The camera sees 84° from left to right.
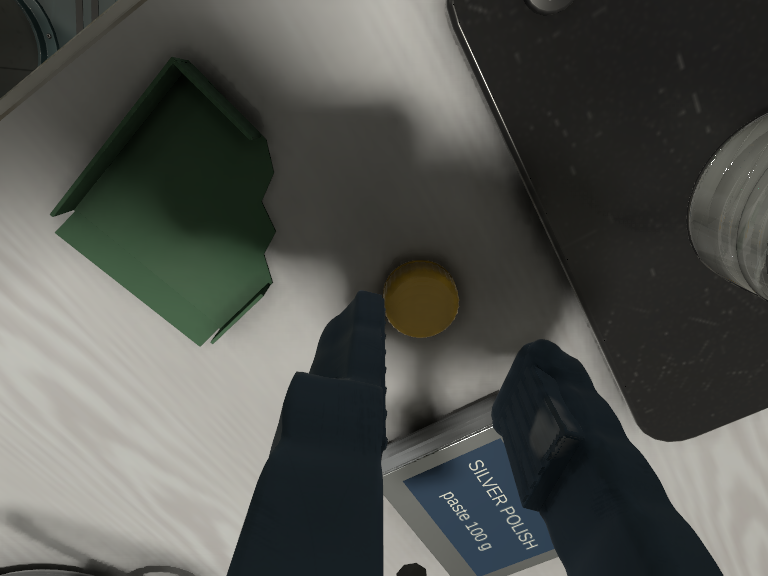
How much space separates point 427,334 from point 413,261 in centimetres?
3.1

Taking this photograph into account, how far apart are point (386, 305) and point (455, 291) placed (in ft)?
0.093

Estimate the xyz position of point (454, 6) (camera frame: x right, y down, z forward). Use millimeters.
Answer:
(21, -84, 128)

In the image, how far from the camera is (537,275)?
18.1 centimetres

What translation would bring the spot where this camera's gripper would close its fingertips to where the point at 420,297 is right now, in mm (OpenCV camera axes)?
(18, -13, 22)

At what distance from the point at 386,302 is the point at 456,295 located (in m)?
0.028

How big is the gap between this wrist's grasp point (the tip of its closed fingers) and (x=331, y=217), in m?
0.053

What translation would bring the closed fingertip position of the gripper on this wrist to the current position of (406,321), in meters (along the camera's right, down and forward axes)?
(0.012, -0.003, 0.026)

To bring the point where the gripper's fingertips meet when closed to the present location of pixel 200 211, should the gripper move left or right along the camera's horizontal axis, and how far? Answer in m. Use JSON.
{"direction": "left", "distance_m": 0.070}

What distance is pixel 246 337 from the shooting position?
0.634 feet

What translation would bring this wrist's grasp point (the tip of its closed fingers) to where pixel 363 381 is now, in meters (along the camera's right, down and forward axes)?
(-0.001, 0.004, -0.053)

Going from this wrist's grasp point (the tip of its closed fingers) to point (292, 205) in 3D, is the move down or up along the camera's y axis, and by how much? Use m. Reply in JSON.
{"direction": "up", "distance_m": 0.050}

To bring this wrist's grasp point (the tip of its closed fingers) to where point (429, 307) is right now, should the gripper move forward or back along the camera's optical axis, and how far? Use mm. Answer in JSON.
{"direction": "forward", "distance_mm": 23}

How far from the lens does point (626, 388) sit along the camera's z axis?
0.183m

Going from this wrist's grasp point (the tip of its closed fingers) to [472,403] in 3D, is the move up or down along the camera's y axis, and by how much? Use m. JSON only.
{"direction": "down", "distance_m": 0.039}

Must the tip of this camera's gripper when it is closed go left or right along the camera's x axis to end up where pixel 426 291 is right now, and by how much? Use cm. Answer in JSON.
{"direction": "right", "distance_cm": 2.0}

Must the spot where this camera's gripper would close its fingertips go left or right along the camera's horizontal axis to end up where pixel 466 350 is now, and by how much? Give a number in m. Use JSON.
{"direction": "right", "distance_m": 0.041}

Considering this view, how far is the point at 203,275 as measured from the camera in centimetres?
18.0

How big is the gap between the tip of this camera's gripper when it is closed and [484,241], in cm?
6.3

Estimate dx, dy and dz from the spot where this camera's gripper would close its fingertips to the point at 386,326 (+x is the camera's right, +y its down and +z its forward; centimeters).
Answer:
(0.4, 0.0, 4.1)
